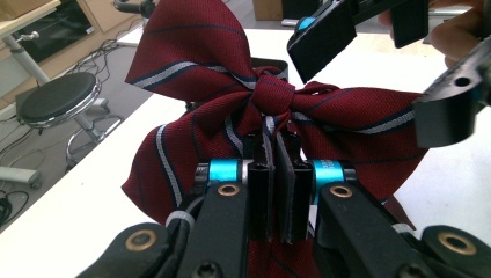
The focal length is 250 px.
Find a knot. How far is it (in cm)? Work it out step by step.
Pixel: (273, 93)
Edge pixels: (254, 89), (289, 103)
Size in the image = sqrt((289 - 254)^2 + (103 - 89)^2) = 38 px
True size: about 1.3 cm
Depth = focal length * true size / size in the image = 250 * 1.3 / 38 = 8.6 cm
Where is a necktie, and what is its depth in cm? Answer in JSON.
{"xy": [352, 124], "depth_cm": 8.5}
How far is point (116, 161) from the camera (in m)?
0.358
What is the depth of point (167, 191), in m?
0.097
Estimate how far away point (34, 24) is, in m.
1.962
